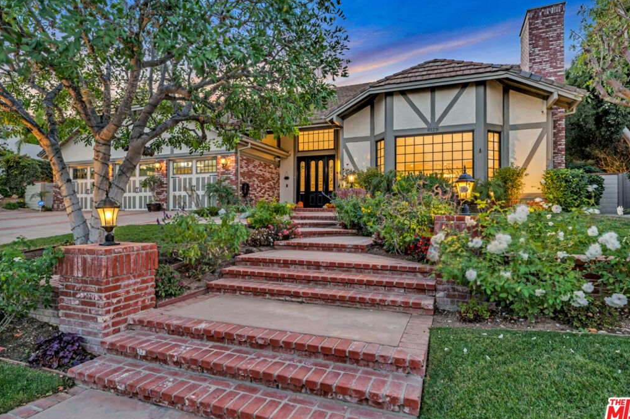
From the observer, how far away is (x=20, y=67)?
97.6 inches

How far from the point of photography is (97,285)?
2.82 metres

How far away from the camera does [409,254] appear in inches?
180

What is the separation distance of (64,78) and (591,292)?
5930 mm

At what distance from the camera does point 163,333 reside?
9.57ft

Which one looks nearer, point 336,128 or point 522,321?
point 522,321

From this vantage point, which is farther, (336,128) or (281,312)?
(336,128)

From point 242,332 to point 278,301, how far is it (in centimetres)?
104

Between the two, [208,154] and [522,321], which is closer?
[522,321]

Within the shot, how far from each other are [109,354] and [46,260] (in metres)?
1.04

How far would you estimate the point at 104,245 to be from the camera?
120 inches

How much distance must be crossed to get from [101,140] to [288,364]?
384 centimetres

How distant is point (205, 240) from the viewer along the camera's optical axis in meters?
4.20

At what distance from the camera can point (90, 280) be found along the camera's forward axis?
112 inches

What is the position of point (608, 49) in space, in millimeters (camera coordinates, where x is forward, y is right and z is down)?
(6663, 6351, -3459)

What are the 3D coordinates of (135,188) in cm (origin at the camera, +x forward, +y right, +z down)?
(1391, -786, -94)

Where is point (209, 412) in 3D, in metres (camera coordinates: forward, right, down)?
(2.04, -0.68, 1.32)

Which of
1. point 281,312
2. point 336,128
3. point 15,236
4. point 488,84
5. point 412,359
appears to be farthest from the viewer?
point 336,128

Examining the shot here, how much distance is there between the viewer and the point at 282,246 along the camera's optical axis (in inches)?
221

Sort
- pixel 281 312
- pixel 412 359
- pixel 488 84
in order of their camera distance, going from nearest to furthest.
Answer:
1. pixel 412 359
2. pixel 281 312
3. pixel 488 84

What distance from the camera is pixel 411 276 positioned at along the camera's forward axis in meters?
3.72

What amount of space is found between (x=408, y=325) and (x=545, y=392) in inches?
41.9

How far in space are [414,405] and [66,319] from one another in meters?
3.15
